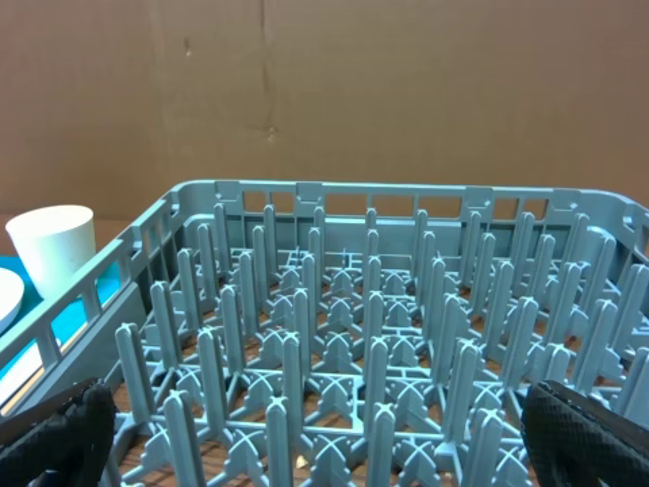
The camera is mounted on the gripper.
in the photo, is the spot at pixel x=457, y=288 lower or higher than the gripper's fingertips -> Higher.
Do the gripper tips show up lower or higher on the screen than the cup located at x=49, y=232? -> Lower.
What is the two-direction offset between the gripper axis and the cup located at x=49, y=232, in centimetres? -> Left: 26 cm, down: 9 cm.
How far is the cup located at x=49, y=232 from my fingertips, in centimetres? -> Around 41 cm.
